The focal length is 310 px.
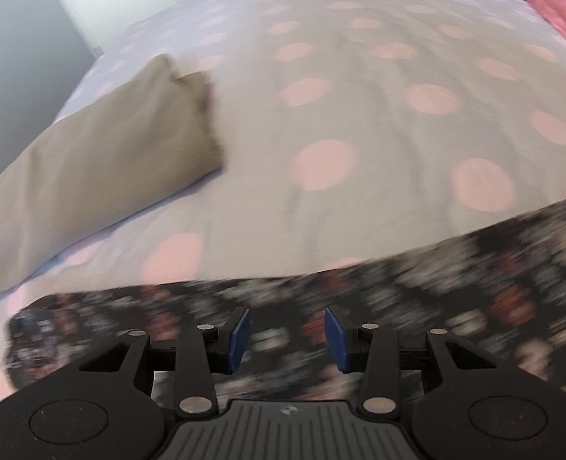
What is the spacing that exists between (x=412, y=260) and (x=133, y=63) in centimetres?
83.3

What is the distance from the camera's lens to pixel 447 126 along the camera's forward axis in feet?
1.005

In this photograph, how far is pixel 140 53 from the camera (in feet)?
2.350

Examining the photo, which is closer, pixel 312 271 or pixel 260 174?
pixel 312 271

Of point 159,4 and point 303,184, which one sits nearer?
point 303,184

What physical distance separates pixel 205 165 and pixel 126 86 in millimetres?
210

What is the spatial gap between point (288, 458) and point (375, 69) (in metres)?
0.461

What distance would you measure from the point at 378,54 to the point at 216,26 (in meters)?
0.468

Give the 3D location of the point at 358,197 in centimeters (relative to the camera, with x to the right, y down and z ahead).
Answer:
(7.0, -3.1, 28.2)

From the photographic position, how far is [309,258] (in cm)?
26.2

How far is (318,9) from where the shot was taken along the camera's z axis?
0.577 m

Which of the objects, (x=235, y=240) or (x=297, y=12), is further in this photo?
(x=297, y=12)

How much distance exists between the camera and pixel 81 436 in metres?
0.043

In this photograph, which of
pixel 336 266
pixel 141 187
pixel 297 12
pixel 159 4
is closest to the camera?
pixel 336 266

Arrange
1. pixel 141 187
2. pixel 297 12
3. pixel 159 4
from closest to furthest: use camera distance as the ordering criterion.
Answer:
pixel 141 187 < pixel 297 12 < pixel 159 4

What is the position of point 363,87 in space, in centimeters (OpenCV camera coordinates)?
(10.5, -18.9, 37.2)

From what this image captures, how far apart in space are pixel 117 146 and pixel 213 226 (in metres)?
0.163

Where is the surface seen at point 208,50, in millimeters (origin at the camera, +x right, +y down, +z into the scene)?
(-159, -377, 564)

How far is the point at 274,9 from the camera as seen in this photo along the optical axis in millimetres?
631

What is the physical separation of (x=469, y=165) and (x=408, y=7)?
1.617 ft

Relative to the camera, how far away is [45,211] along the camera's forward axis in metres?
0.324

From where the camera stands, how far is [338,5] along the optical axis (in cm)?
57.1

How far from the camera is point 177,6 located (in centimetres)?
96.8
